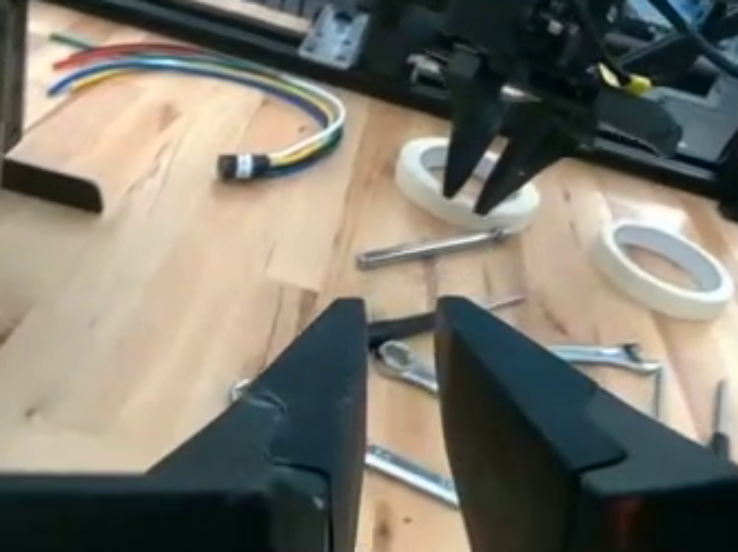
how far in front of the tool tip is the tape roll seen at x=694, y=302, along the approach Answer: 13.4 in
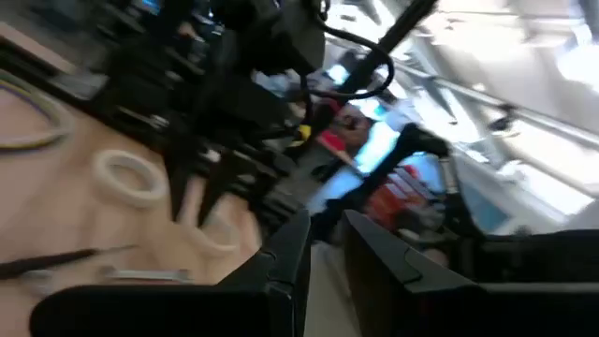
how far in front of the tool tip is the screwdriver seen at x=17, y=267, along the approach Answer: 5.1 in
